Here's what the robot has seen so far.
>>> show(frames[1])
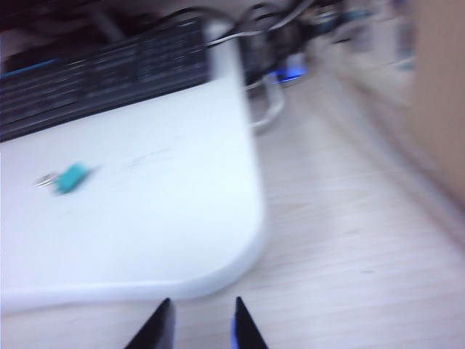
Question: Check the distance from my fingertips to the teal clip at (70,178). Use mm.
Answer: 216 mm

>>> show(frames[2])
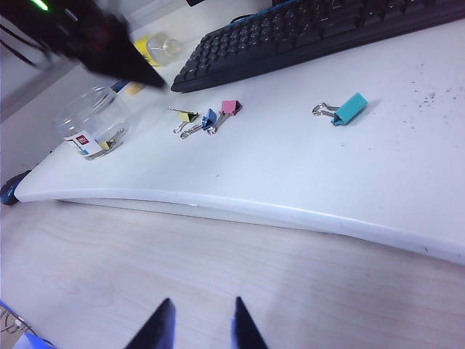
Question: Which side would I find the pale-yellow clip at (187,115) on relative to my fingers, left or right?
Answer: left

